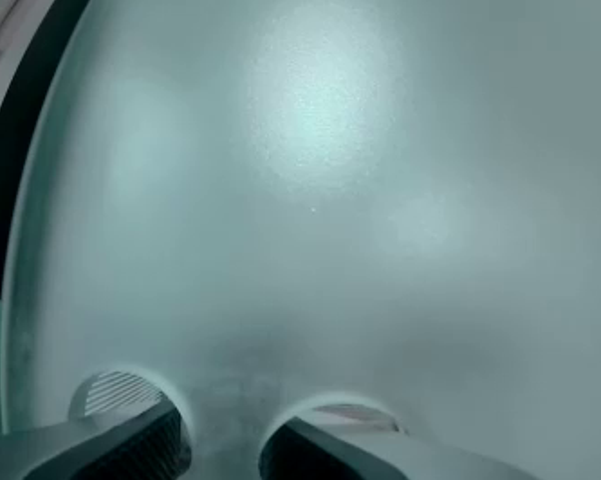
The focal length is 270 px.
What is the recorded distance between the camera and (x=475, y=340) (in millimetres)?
112

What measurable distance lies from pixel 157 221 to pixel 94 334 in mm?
58

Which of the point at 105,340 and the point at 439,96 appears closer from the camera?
the point at 105,340

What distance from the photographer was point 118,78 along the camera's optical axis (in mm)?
108

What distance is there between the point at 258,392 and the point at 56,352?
0.095 m

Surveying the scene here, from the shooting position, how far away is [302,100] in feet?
0.384

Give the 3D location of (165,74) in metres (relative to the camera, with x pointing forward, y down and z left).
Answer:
(0.112, -0.082, 0.060)

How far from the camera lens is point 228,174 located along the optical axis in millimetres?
108

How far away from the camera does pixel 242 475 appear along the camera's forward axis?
0.090 meters

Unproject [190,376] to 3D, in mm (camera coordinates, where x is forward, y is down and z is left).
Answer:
(94, 55, 42)

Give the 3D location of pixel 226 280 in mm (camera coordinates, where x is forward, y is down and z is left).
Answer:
(102, 16, 28)

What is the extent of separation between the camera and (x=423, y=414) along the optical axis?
0.106 meters

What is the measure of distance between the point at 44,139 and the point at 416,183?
0.179 meters

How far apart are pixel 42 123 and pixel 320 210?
148mm

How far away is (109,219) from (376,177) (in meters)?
0.115

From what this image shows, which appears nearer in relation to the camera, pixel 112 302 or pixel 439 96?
pixel 112 302

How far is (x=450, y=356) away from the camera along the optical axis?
11.0 cm

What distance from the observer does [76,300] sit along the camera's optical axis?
9.0cm

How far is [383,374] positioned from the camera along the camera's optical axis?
4.14 inches

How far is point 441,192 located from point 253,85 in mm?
94
